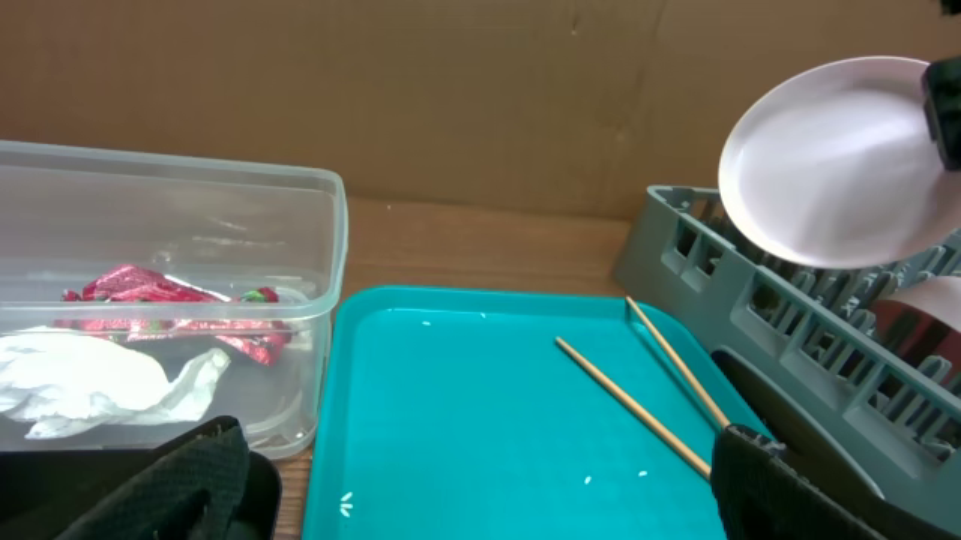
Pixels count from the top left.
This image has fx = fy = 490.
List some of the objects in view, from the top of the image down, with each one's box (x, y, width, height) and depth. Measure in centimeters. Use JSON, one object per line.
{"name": "clear plastic container", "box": [0, 141, 347, 318], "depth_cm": 34.1}
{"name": "gray dish rack", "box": [616, 186, 345, 348], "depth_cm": 34.1}
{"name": "red candy wrapper", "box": [54, 264, 236, 102], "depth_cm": 23.9}
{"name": "turquoise tray", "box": [303, 286, 463, 254], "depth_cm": 31.8}
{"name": "white crumpled tissue", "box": [0, 327, 230, 113], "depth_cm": 23.6}
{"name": "wooden chopstick", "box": [556, 338, 154, 142], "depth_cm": 34.7}

